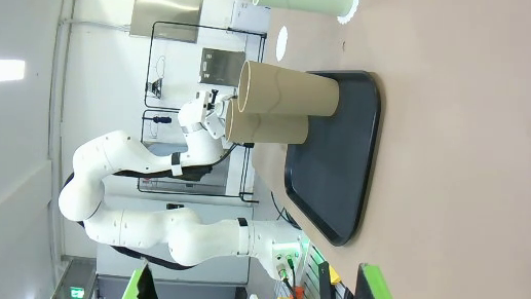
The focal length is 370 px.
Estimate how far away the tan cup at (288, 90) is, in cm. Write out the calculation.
Actual size ≈ 7.3 cm
Endpoints: (286, 114), (291, 69)
Size in pixels = √((291 − 286)² + (114 − 69)²) = 45 px
Distance from the camera = focal length × actual size / size in pixels = 370 × 7.3 / 45 = 60.0 cm
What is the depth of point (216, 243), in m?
1.016
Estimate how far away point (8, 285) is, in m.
2.981
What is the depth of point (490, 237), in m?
0.275
